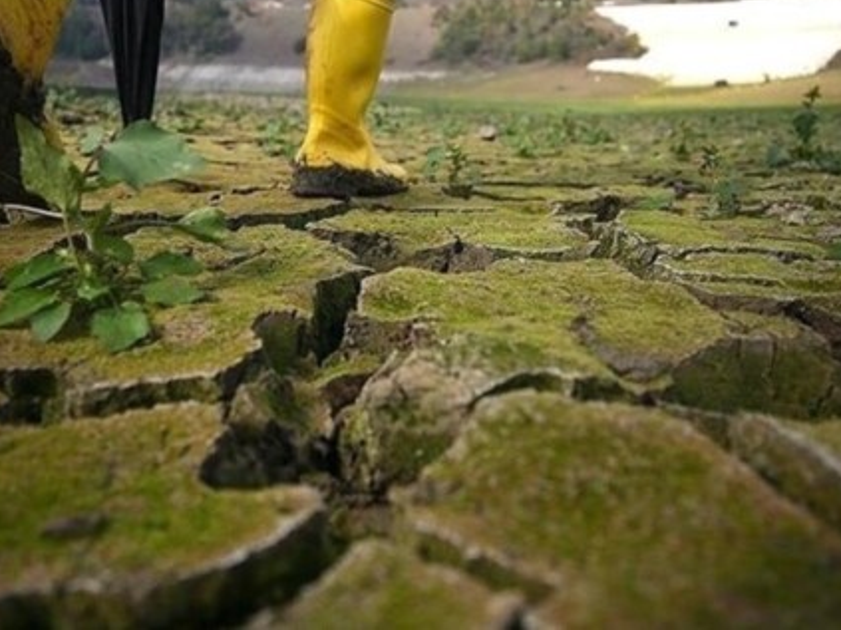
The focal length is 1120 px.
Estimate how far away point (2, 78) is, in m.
1.070
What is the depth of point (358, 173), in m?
1.581
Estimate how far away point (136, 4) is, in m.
1.814
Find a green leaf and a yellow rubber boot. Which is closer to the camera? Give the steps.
Green leaf: pixel (148, 156), depth ≈ 86.1 cm
Yellow rubber boot: pixel (344, 92), depth ≈ 154.2 cm
Depths: 86.1 < 154.2
Answer: green leaf
